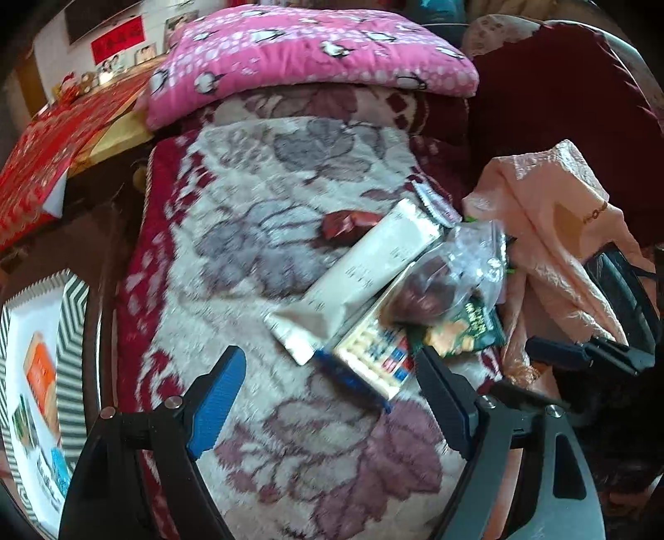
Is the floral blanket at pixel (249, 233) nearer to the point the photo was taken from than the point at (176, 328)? No.
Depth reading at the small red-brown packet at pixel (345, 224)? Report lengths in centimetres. About 21.4 cm.
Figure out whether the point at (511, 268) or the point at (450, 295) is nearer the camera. The point at (450, 295).
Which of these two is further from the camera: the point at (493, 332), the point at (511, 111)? The point at (511, 111).
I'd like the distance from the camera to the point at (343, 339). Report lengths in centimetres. About 17.8 cm.
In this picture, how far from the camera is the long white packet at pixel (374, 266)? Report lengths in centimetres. About 19.7 cm.
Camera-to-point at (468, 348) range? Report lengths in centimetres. About 17.5 cm.
